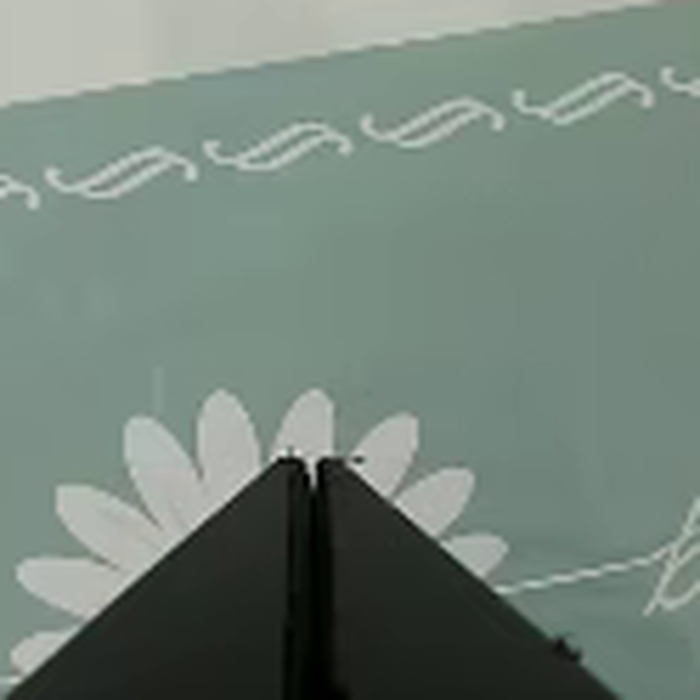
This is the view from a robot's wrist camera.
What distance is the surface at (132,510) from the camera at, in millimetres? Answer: 309 mm.
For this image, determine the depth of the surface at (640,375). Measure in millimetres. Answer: About 318 mm from the camera.
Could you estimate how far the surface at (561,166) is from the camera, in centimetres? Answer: 30.3 cm from the camera.
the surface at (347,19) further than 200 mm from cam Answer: yes
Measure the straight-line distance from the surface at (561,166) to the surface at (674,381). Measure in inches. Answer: Around 2.3 in.
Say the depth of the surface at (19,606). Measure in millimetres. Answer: Roughly 312 mm from the viewpoint.
